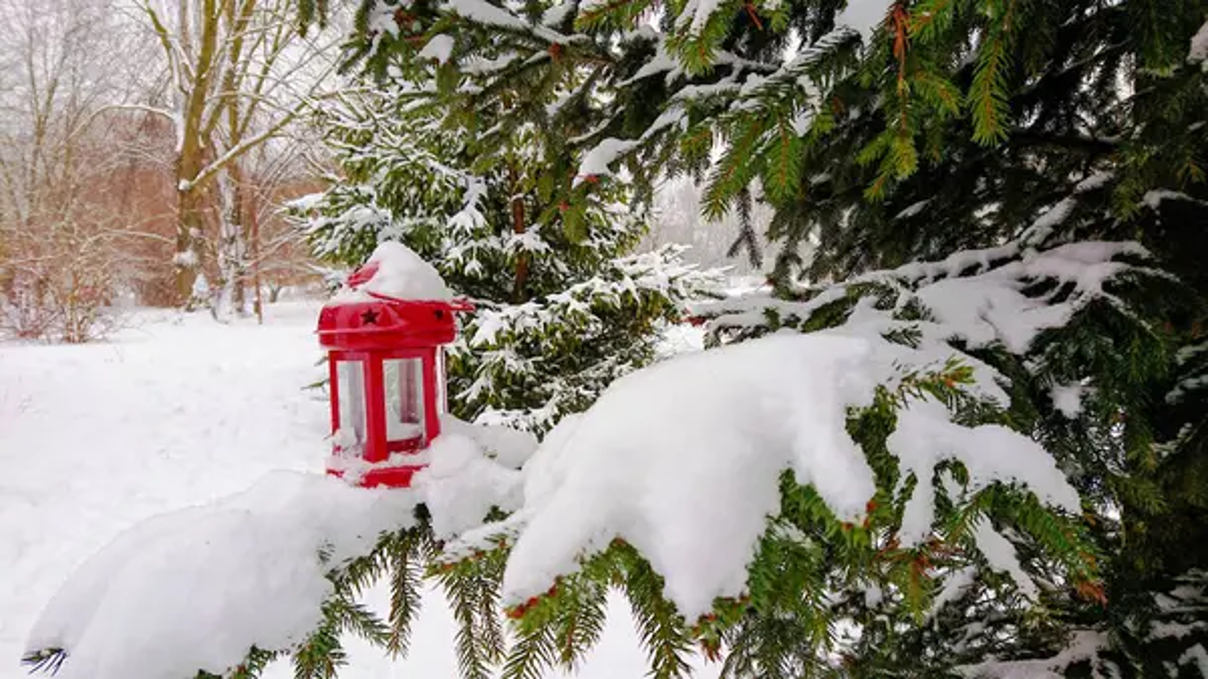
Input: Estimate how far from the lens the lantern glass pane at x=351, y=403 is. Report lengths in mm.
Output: 756mm
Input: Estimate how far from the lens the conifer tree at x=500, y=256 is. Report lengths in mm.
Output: 2392mm
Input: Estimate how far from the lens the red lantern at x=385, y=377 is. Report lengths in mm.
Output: 742mm
